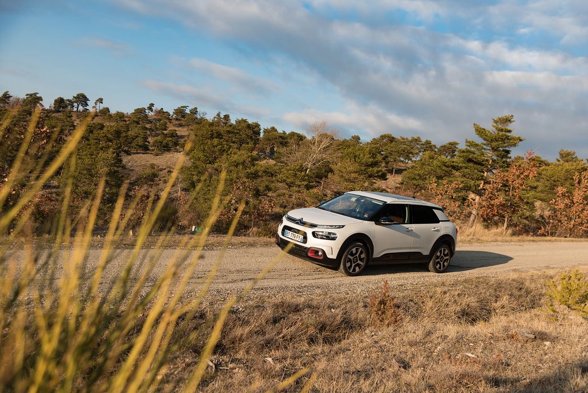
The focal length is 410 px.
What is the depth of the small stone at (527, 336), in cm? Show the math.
Opposite edges: (518, 333), (535, 339)
Physical span ≈ 27.4 cm
Apparent span = √((535 − 518)² + (339 − 333)²) = 18 px
Distance from the camera = focal length × physical span / apparent span = 410 × 27.4 / 18 = 624.1 cm
